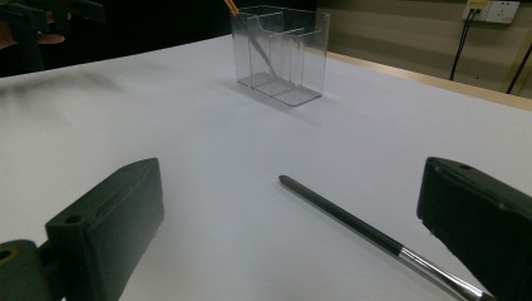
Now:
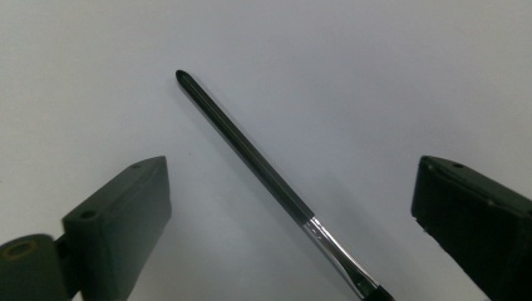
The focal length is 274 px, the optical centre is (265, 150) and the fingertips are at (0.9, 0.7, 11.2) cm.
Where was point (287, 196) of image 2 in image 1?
[378, 236]
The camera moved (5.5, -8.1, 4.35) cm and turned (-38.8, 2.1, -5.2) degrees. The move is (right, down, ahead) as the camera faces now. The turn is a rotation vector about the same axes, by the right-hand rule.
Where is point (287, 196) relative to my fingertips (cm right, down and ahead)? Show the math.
In image 1: (378, 236)
Lens distortion: small
With the camera's turn undone = (378, 236) rotated by (38.8, -2.1, 5.2) degrees = (368, 53)
Parallax in y = 53 - 196 = -143 px
Pixels from centre = 53 - 150 = -97 px
Depth = (focal length * move down - pixels from centre * move ahead) / parallax = (274 * (-8.1) - (-97) * 4.35) / (-143) = (-2219.4 - (-421.95)) / (-143) = -1797.45 / (-143) = 12.6 cm
Right of the camera = (x - centre x) * depth / focal length = (287 - 265) * 12.6 / 274 = 1.0 cm
Down from the camera = (y - centre y) * depth / focal length = (196 - 150) * 12.6 / 274 = 2.1 cm
Offset = (right, down, depth) - fingertips = (1.0, 2.1, 12.6) - (0.9, 0.7, 11.2) = (0.1, 1.4, 1.4) cm
Is that point where the fingertips would close? no
